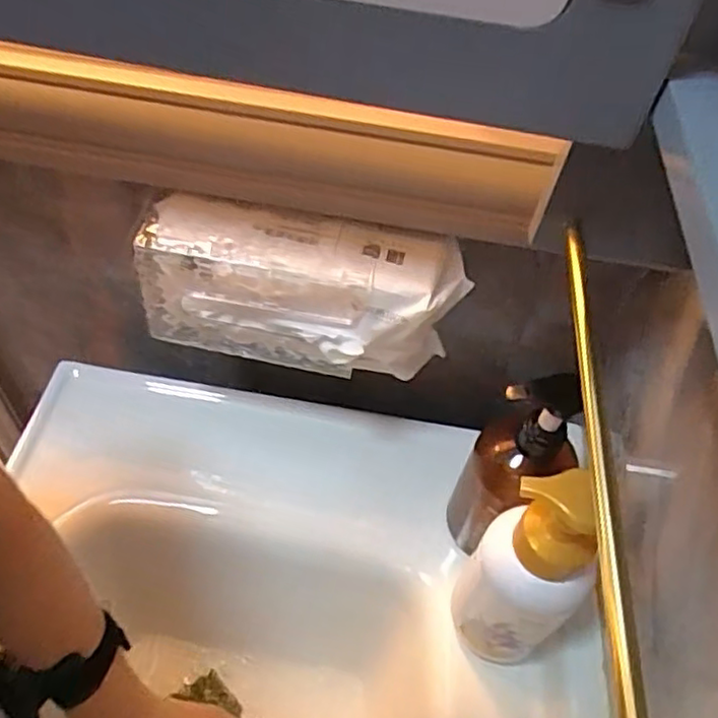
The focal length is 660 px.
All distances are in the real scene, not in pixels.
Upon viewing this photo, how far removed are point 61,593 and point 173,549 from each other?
21.2cm

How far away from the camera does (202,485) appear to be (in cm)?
63.7

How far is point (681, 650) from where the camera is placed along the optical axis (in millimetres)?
387

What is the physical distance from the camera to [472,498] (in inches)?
21.13

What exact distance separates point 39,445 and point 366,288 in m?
0.377

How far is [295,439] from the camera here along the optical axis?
2.079 feet

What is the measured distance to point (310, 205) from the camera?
48.4cm

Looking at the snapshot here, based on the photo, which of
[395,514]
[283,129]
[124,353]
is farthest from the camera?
[124,353]

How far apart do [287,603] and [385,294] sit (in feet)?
1.029

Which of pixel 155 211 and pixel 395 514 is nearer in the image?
pixel 155 211

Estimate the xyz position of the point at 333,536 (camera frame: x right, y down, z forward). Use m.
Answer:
(-0.023, 0.158, 0.593)

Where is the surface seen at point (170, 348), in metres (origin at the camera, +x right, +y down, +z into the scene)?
(-0.207, -0.011, 0.714)

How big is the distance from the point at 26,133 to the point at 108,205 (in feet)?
0.305

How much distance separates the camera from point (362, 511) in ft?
2.054

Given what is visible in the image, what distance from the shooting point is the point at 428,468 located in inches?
24.33

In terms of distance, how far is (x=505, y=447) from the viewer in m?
0.496

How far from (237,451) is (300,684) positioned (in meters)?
0.217

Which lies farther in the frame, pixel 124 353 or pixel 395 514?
pixel 124 353

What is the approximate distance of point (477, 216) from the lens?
47.1 cm

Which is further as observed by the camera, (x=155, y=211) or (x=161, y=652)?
(x=161, y=652)

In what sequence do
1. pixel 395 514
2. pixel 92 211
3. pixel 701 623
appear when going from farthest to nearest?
pixel 395 514, pixel 92 211, pixel 701 623

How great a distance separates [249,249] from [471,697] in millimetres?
389

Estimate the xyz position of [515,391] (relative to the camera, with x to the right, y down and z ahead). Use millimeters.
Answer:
(99, 20, 427)
